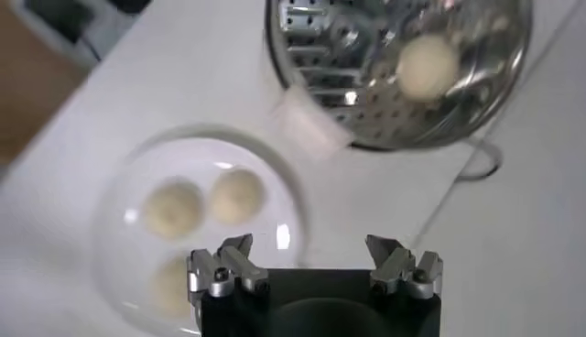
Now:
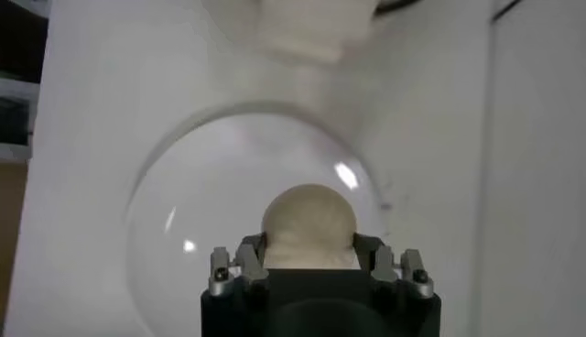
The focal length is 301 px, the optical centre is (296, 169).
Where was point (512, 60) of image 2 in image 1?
[487, 189]
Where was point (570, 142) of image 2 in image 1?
[506, 272]
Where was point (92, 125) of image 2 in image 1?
[144, 102]
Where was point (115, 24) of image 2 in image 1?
[196, 35]
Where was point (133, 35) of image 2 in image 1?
[205, 48]
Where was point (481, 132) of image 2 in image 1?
[439, 234]
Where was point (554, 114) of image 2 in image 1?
[503, 244]
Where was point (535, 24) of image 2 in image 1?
[517, 168]
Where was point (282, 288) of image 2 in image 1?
on the gripper
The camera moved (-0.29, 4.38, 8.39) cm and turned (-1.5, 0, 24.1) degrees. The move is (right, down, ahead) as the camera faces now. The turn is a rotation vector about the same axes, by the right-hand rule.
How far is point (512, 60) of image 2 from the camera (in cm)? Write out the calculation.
Match in image 1: (487, 189)
Lens distortion: small
With the camera's turn undone = (487, 189) rotated by (1.5, 0, -24.1) degrees = (477, 101)
Disparity in y = 101 - 60 = 41 px
Pixels from centre = 101 - 169 = -68 px
Depth = (focal length * move down - pixels from centre * move ahead) / disparity = (301 * 4.38 - (-68) * 8.39) / 41 = (1318.38 - (-570.52)) / 41 = 1888.9 / 41 = 46.1 cm
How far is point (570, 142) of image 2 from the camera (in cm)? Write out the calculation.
Match in image 1: (506, 272)
Lens distortion: small
With the camera's turn undone = (506, 272) rotated by (1.5, 0, -24.1) degrees = (527, 170)
Disparity in x = 527 - 570 = -43 px
Pixels from centre = 527 - 296 = 231 px
Depth = (focal length * move right - pixels from centre * move ahead) / disparity = (301 * (-0.29) - 231 * 8.39) / (-43) = (-87.29 - 1938.09) / (-43) = -2025.38 / (-43) = 47.1 cm
